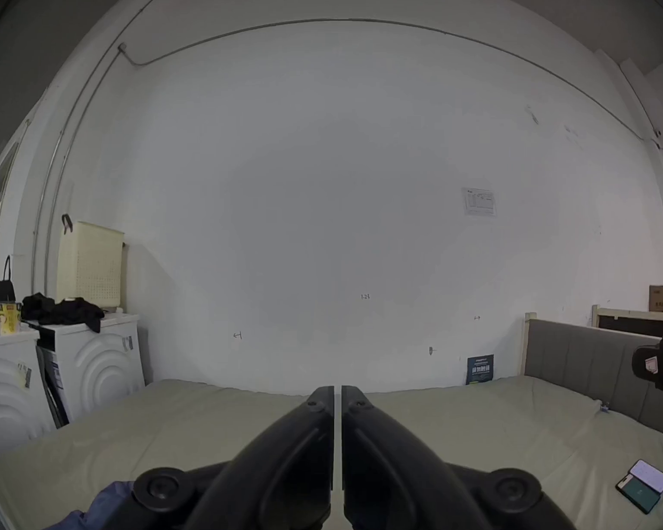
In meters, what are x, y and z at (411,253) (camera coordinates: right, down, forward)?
(0.393, -0.061, 1.169)

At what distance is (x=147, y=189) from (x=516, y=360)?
2503 mm

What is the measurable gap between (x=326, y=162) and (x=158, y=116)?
1.389 m

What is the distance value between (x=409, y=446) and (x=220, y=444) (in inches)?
32.04

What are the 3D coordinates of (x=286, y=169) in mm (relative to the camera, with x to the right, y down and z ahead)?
(-237, -508, 1226)

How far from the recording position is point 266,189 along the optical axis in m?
1.219

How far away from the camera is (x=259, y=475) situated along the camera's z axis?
0.152 ft

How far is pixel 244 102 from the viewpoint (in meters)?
1.284

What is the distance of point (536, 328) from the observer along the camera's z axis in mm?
949

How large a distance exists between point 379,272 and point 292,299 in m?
0.436

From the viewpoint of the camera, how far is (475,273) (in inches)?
45.29

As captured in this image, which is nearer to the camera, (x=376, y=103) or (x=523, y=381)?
(x=523, y=381)

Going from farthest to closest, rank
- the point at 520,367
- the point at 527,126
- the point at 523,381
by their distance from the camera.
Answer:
the point at 527,126
the point at 520,367
the point at 523,381

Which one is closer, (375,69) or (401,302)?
(401,302)

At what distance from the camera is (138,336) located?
1163 mm

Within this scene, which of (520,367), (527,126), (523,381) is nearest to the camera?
(523,381)

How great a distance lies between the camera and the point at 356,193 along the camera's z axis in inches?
47.38

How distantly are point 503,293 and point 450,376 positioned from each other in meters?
0.543

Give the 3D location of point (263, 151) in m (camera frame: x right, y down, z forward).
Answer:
(-0.377, -0.635, 1.242)

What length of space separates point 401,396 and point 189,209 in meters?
1.475

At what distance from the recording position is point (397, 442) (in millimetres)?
61

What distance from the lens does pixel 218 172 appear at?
4.067 ft

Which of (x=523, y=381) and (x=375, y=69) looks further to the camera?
(x=375, y=69)
